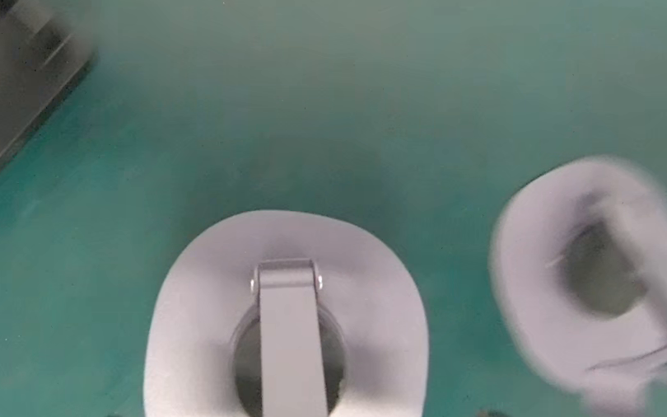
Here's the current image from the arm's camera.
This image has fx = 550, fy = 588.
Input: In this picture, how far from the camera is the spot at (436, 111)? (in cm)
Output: 23.1
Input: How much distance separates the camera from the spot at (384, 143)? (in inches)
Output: 8.9
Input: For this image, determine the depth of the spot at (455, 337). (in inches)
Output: 8.9
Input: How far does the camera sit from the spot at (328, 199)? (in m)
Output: 0.219
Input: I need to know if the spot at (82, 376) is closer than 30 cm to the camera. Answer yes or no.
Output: Yes
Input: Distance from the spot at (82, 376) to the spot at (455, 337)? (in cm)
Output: 13.9
